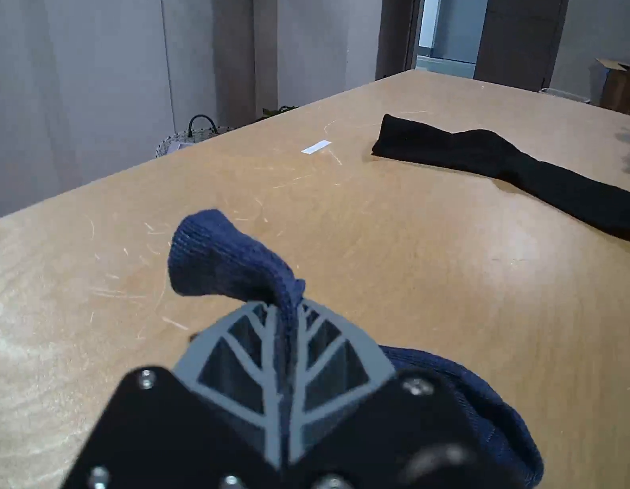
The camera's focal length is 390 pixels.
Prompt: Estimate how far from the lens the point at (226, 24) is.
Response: 197 cm

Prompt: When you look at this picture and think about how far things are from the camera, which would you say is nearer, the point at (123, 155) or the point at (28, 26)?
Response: the point at (28, 26)

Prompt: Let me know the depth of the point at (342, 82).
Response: 284 cm

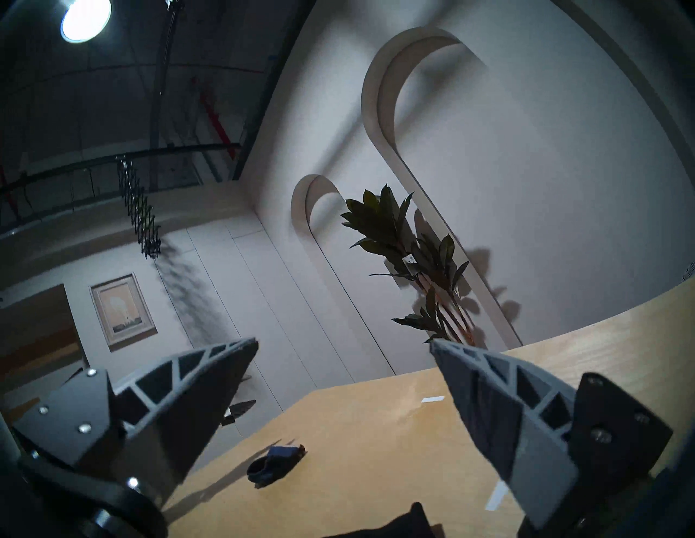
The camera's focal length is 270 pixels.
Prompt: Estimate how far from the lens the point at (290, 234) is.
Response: 278 cm

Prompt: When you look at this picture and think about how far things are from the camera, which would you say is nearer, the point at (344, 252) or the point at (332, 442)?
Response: the point at (332, 442)

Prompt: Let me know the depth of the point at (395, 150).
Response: 188 cm

